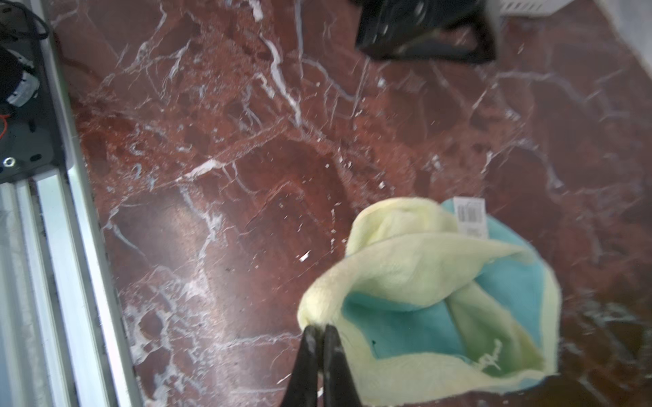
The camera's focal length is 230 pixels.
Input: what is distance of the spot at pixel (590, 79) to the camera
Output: 0.305 metres
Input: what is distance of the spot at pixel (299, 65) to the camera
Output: 0.284 metres
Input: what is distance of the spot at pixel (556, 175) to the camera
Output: 0.275 metres
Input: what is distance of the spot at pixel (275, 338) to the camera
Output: 0.224 metres
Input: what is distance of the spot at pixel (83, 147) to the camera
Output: 0.249 metres
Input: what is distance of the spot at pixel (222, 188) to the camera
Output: 0.249 metres
